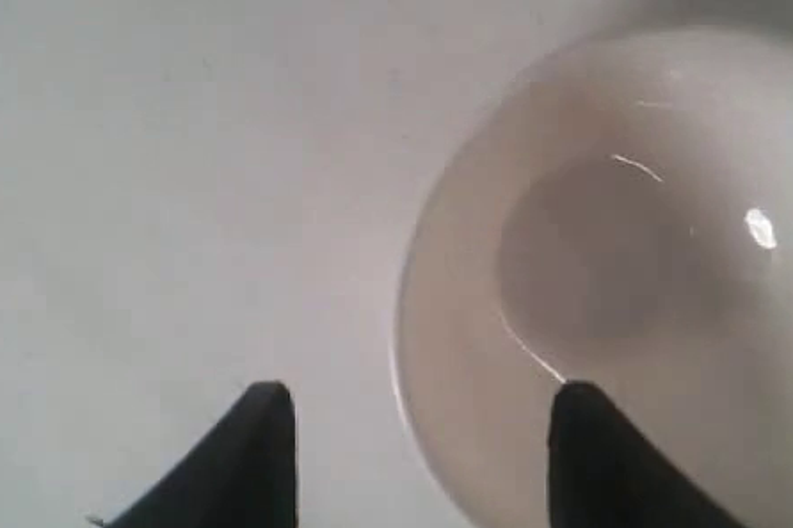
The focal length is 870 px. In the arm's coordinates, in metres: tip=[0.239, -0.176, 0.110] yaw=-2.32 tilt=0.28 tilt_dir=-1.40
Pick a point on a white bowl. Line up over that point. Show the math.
White bowl: at (683, 288)
Going straight down, the gripper lands at: (357, 296)
Offset right in the picture ~ 0.080 m
Offset up in the picture ~ 0.001 m
Picture right, in the arm's axes = (cos(yaw), sin(yaw)) = (cos(-2.32), sin(-2.32)) = (-0.681, -0.732)
Picture up, in the arm's axes = (-sin(yaw), cos(yaw)) = (0.732, -0.681)
Move = offset right * picture right + offset up * picture up = 0.080 * (-0.681, -0.732) + 0.001 * (0.732, -0.681) = (-0.054, -0.059) m
Goal = tip + move = (0.239, -0.176) + (-0.054, -0.059) = (0.185, -0.235) m
Distance to move = sqrt((-0.054)**2 + (-0.059)**2) = 0.080 m
Already lined up (within 0.02 m)? 0.080 >= 0.02, so no
